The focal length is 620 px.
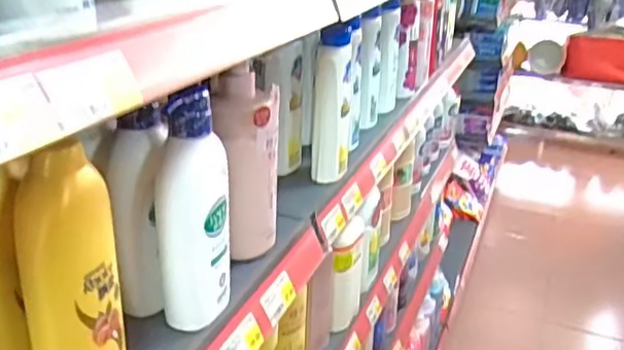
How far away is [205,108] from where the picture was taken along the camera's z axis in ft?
1.591

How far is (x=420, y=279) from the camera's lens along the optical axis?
1.753 meters

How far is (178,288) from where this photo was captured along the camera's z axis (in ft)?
1.688

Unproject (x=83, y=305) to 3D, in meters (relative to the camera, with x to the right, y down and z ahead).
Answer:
(-0.145, 0.083, 0.394)

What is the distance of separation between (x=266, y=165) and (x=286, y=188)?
0.216 meters

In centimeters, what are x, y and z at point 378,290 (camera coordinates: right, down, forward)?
(12.7, 22.2, 118.7)

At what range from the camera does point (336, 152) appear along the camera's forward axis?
2.713 ft

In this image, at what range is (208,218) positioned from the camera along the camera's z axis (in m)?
0.511

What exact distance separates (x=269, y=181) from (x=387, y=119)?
51.1 cm

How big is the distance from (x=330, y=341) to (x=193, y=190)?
587mm

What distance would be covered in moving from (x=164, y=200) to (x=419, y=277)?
53.27 inches

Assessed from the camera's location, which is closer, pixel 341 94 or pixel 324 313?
pixel 341 94

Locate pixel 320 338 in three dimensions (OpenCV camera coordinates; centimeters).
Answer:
(1.4, 26.1, 99.0)

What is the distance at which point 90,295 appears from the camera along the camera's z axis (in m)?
0.397

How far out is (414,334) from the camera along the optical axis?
5.730ft

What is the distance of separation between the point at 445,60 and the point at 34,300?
1281mm

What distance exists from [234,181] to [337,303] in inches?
18.21

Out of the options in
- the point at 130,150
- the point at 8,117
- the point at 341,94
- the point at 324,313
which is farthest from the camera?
the point at 324,313

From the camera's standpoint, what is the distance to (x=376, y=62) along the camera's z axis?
1025 millimetres

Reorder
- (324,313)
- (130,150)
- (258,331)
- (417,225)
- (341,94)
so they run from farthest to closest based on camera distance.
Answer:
(417,225) > (324,313) > (341,94) > (258,331) > (130,150)

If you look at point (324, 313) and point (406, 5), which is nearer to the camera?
point (324, 313)

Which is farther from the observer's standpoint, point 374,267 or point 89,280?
point 374,267

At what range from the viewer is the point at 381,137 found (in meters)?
1.028
